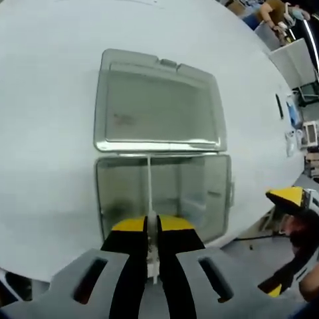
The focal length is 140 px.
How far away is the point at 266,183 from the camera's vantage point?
12.60 inches

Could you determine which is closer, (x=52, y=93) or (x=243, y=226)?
(x=52, y=93)

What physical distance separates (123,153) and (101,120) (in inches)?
1.46

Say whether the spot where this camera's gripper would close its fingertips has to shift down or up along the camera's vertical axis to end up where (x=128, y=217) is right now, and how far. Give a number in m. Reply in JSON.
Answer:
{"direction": "down", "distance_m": 0.026}

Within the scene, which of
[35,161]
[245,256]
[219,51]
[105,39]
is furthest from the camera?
[219,51]

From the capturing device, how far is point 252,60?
0.360m

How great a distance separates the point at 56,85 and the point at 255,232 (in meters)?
2.700

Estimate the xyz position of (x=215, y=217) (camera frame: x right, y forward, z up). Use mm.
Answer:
(80, 177, -82)

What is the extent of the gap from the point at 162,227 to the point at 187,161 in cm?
12.7

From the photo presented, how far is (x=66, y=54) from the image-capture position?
12.5cm

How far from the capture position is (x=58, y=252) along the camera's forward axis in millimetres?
120

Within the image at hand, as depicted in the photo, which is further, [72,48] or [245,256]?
[245,256]

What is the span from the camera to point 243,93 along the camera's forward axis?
27.9 cm

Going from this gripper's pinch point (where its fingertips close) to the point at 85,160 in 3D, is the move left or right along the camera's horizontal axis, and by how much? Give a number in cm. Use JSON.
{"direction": "left", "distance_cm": 7.2}

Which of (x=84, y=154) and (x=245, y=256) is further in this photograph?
(x=245, y=256)

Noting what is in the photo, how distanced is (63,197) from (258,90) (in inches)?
21.29

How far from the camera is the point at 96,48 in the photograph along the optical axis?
5.63 inches

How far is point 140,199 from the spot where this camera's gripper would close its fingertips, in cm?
4.5

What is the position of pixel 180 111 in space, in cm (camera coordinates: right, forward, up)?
(2.6, 16.7, 5.8)

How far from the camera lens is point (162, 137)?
153 mm

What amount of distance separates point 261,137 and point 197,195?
0.878ft

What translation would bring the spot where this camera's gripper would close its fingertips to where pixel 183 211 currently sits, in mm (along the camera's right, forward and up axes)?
(47, 69, -31)

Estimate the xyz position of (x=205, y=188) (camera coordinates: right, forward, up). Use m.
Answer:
(0.072, 0.208, -0.045)

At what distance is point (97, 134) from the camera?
0.113 m

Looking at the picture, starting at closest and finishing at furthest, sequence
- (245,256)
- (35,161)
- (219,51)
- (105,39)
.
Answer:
(35,161), (105,39), (245,256), (219,51)

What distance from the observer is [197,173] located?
0.669 feet

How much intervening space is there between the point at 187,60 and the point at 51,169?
0.272 meters
